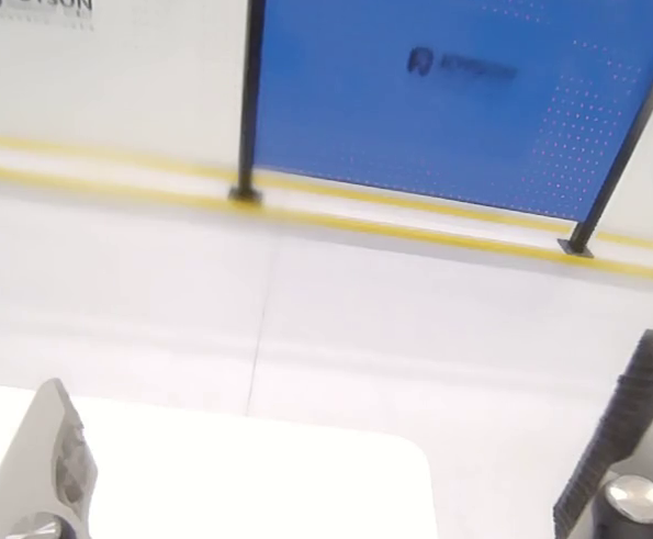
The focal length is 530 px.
1. Relative to the camera, is the spot at pixel (124, 145) farther off than the spot at pixel (173, 395)? Reply YES or NO.
YES.
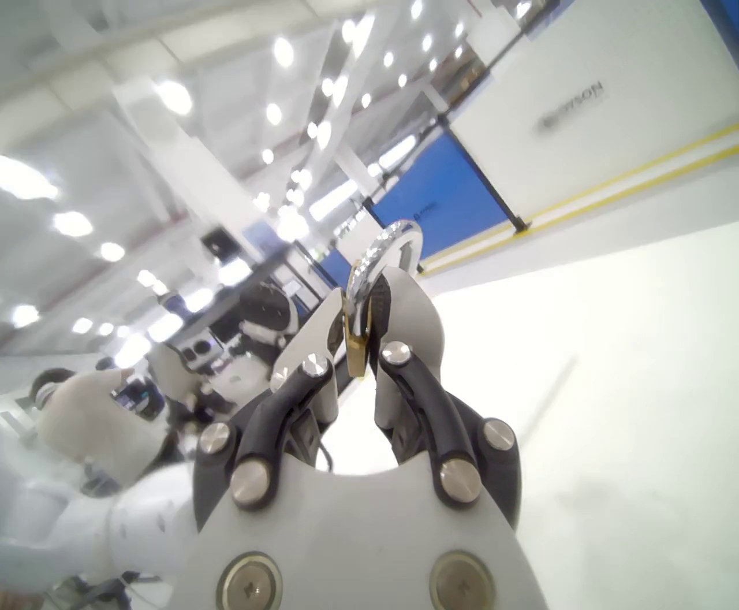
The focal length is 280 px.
2. Relative to the camera, is the spot at pixel (404, 191) farther off than the spot at pixel (573, 500)? Reply YES or NO.
YES.
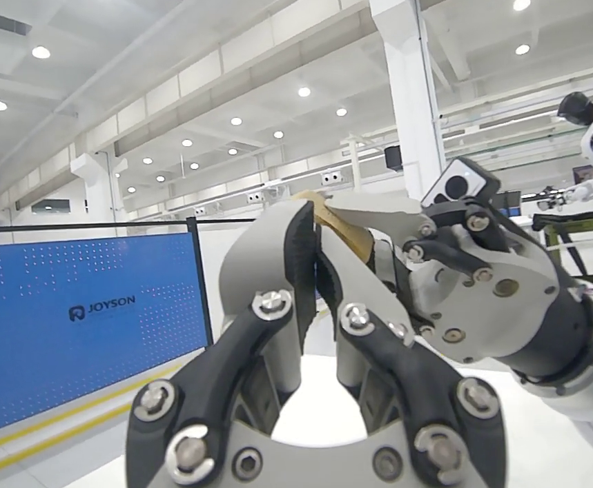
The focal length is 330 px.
3. Relative to the camera, is the spot at pixel (457, 355) farther off than the spot at pixel (152, 357)? Reply YES or NO.
NO.
